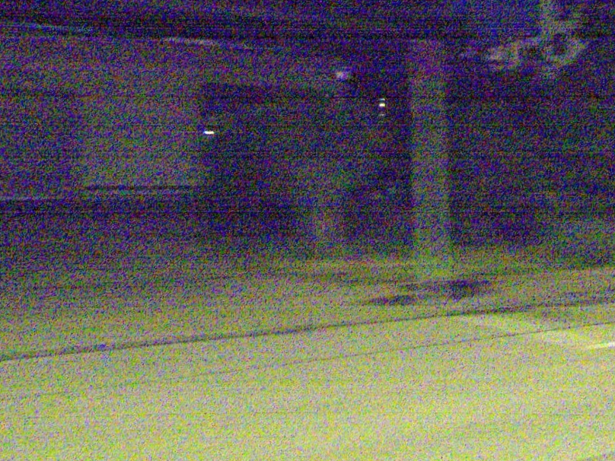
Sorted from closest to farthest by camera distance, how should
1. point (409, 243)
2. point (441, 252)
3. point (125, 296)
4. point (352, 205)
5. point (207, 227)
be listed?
point (125, 296)
point (441, 252)
point (409, 243)
point (207, 227)
point (352, 205)

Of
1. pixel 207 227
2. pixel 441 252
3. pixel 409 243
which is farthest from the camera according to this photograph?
pixel 207 227

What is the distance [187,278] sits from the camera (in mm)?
9378

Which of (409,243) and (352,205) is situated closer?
(409,243)

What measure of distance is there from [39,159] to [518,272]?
517 inches

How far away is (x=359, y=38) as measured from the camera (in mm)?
24450

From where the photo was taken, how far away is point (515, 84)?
73.3 ft

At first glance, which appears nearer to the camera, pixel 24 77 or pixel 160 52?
pixel 24 77

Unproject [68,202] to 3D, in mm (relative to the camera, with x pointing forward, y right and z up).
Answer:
(16701, -5172, 596)

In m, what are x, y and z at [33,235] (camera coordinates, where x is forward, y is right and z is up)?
(12.51, -4.41, -0.05)

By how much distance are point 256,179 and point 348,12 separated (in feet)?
22.3

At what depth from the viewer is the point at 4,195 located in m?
18.1

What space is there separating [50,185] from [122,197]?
221 centimetres

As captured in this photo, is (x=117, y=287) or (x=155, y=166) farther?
(x=155, y=166)

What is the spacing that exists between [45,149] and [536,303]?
14246 millimetres

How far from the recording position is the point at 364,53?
26.1m

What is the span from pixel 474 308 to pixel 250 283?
2.70 m

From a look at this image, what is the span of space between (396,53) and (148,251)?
1513 cm

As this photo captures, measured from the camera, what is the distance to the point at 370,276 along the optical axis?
975 cm

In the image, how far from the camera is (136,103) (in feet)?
63.8

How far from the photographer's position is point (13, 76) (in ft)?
59.4

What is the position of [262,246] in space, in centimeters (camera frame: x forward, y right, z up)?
(1156, -67, -22)

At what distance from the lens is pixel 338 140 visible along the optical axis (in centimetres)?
1129
